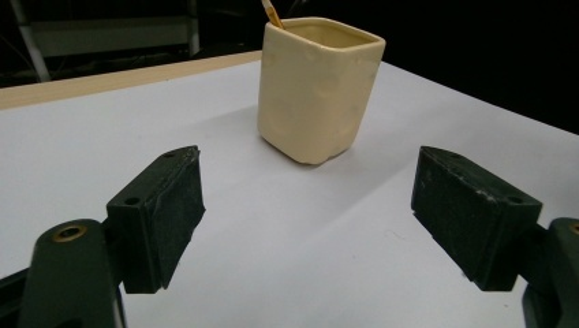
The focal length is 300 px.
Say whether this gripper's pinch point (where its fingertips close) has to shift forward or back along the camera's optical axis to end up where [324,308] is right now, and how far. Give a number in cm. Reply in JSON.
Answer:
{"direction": "forward", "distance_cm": 6.5}

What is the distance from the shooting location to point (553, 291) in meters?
0.06

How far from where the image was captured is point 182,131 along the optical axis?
300mm

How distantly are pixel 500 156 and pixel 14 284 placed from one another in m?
0.42

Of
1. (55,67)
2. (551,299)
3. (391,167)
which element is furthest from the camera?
(55,67)

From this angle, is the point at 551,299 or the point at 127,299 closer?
the point at 551,299

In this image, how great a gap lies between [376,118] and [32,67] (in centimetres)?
176.9

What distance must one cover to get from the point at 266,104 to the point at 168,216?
0.666 feet

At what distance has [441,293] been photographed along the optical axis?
194 mm

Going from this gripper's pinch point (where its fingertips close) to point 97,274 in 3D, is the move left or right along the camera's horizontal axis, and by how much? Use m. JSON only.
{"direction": "left", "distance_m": 0.046}

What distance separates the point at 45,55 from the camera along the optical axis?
1.27 m

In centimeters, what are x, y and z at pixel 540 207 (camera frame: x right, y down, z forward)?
(5.9, 1.0, 6.9)

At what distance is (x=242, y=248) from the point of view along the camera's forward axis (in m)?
0.20

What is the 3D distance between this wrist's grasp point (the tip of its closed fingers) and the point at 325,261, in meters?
0.11

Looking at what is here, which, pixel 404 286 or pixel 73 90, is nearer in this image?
pixel 404 286

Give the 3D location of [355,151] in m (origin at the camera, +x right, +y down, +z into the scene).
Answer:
(0.070, -0.014, 0.314)

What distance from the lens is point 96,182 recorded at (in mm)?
230

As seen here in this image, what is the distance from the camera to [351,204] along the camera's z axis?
249 mm

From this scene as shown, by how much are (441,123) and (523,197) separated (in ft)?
1.18

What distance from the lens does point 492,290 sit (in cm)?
7.6

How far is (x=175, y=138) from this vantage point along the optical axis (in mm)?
289

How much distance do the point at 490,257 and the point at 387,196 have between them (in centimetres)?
19.5

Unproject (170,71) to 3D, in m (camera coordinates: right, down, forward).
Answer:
(-0.184, -0.142, 0.453)

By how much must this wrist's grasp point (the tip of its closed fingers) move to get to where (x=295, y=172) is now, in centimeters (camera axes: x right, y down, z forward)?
(-0.4, 0.6, 16.0)

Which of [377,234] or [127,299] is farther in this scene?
[377,234]

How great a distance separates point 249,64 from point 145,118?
0.21m

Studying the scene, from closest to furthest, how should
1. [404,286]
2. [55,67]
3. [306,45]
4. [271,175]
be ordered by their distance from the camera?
[404,286] → [306,45] → [271,175] → [55,67]
